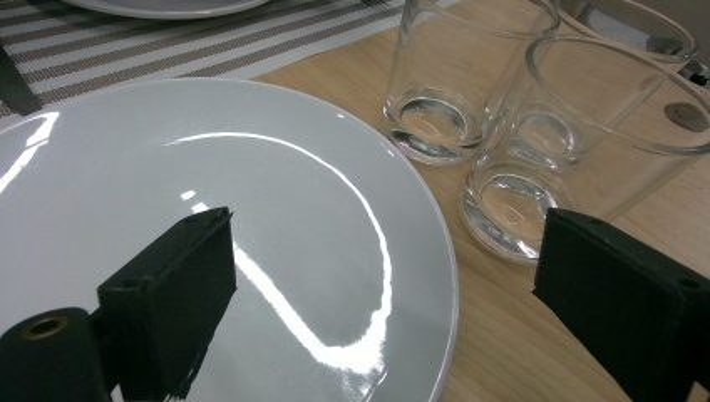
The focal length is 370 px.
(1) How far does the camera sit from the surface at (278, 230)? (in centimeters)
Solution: 16.9 cm from the camera.
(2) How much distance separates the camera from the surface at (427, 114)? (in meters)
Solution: Depth: 0.194 m.
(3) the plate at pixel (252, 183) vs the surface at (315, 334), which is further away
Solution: I think the plate at pixel (252, 183).
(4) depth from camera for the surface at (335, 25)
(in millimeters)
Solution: Somewhere near 306 mm.
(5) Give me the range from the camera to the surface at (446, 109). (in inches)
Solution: About 7.4 in.
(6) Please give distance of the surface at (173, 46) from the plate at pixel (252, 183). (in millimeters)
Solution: Somewhere around 143 mm.
